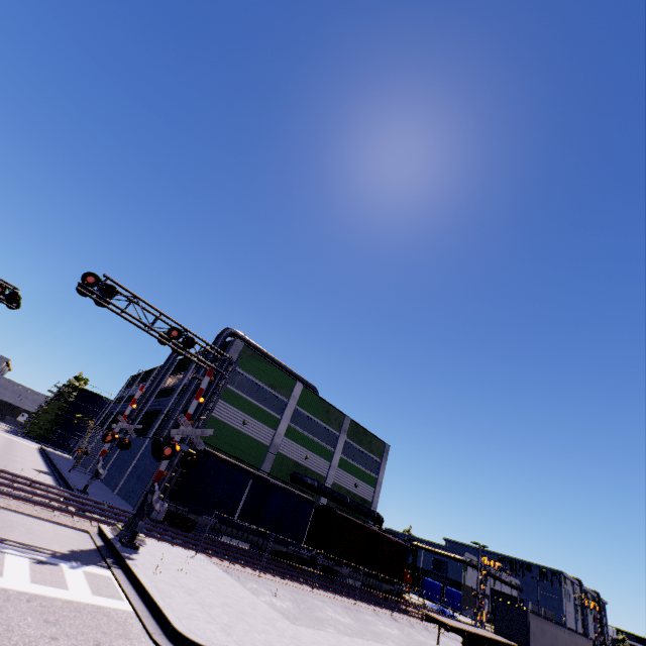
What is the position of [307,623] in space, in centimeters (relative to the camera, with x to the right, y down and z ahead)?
(-68, 1313, 1412)

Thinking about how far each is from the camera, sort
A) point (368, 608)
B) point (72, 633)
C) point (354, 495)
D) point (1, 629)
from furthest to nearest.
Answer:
point (354, 495)
point (368, 608)
point (72, 633)
point (1, 629)

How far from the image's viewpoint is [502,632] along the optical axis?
85.7ft

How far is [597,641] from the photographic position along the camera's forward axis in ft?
164

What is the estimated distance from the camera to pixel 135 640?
671cm

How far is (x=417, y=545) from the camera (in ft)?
255

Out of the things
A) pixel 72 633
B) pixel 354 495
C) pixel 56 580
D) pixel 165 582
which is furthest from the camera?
pixel 354 495

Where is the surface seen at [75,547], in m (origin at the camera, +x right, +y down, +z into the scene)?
(-8.39, 7.60, 10.93)

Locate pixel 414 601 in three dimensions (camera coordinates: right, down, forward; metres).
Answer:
(13.38, 40.73, 47.31)

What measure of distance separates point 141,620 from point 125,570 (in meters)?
3.46

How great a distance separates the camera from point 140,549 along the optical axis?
12844 millimetres

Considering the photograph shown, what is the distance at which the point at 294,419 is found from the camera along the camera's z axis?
3306cm

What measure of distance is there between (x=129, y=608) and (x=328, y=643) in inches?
259

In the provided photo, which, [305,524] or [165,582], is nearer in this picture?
[165,582]

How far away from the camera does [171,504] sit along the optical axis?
19578 mm

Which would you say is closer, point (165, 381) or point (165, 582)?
point (165, 582)

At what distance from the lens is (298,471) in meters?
32.0

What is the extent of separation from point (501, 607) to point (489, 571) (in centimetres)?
6320

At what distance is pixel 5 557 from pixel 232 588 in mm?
7711

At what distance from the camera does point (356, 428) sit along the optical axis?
38.6 m

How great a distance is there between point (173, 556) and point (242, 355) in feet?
59.3

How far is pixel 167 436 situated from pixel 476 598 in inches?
1989

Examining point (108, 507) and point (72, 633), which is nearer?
point (72, 633)
